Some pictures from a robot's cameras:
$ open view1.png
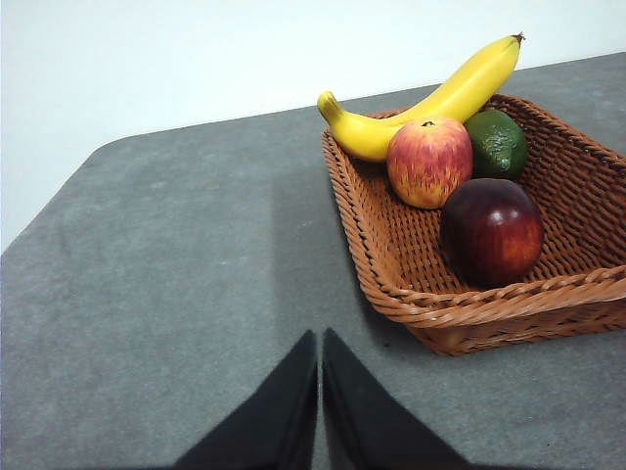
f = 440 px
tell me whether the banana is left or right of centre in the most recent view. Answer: right
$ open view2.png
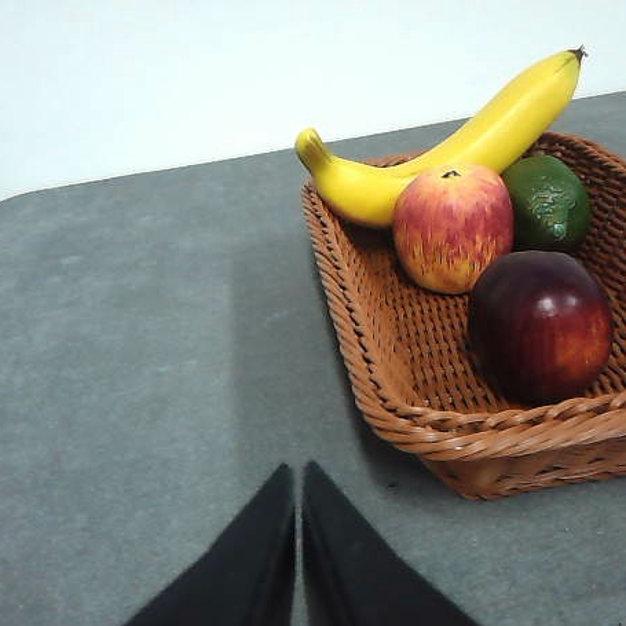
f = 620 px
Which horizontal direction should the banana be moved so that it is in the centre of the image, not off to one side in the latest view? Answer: left
